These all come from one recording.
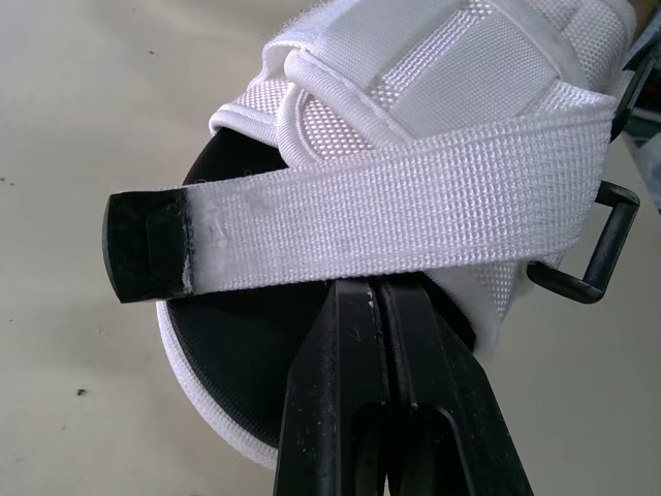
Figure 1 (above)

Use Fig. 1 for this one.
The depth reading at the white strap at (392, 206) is 82 millimeters.
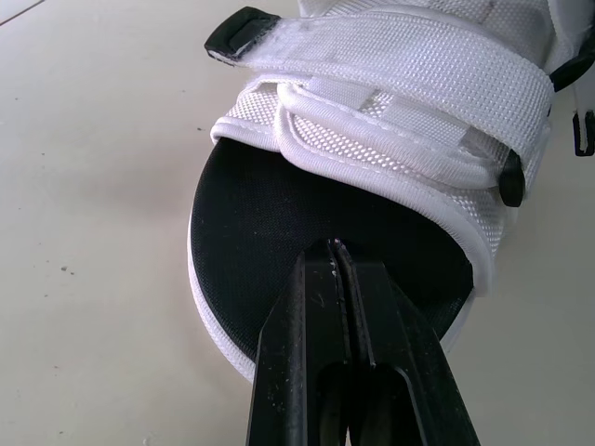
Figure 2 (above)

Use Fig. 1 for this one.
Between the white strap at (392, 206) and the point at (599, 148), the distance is 40 millimeters.
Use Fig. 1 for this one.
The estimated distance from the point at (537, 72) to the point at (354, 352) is 83 millimeters.
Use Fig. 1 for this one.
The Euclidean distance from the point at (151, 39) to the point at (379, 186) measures 136 millimeters.
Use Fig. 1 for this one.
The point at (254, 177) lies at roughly 89 millimeters from the camera.
